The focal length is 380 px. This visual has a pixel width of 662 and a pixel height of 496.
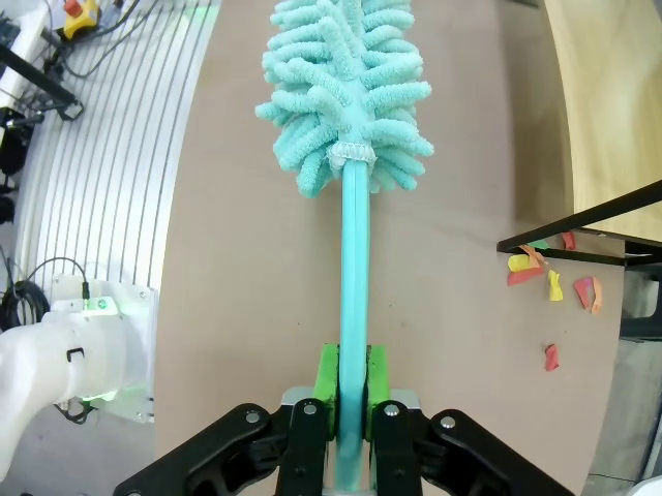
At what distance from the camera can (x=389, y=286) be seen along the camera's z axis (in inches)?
15.78

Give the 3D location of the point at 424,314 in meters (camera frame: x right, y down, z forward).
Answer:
(0.108, 0.059, 0.390)

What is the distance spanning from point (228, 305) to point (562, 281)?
14.85 inches

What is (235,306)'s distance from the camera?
422 millimetres

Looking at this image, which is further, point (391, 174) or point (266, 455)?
point (391, 174)

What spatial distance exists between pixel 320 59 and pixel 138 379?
57.5 centimetres

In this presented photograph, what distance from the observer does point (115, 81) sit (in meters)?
0.58

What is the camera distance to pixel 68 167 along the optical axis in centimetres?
58.5

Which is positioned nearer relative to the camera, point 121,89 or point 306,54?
point 306,54

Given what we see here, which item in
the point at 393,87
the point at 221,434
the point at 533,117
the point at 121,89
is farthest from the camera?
the point at 121,89

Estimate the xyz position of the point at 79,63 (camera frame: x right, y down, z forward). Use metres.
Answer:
(-0.519, -0.418, 0.609)

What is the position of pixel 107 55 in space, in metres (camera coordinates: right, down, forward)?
(-0.432, -0.409, 0.593)

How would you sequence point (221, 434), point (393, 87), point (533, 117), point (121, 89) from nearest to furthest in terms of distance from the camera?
point (221, 434) → point (393, 87) → point (533, 117) → point (121, 89)

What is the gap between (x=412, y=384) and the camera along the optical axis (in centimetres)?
38.6

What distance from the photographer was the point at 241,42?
0.43 metres

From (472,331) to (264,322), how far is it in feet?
0.74

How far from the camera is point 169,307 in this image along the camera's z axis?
432 mm

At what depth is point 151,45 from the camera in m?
0.57

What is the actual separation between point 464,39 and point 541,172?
0.19 meters

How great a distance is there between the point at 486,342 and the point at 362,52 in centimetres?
33.0

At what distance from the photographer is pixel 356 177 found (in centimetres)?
13.5

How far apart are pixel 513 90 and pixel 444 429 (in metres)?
0.42

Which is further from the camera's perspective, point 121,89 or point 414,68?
point 121,89
